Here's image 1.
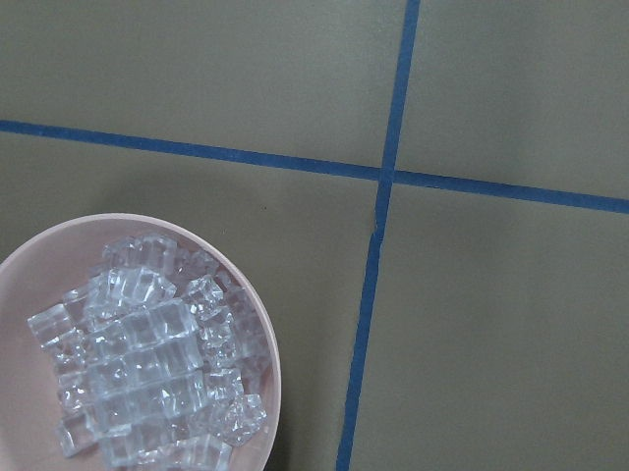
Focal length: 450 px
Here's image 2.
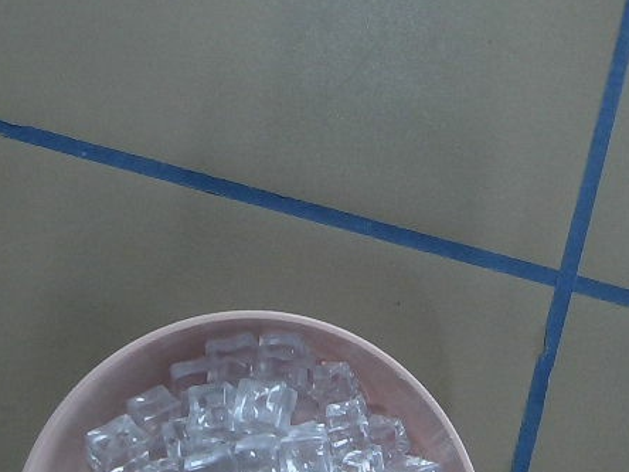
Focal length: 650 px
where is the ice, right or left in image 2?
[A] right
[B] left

B

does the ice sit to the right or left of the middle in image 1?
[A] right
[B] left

B

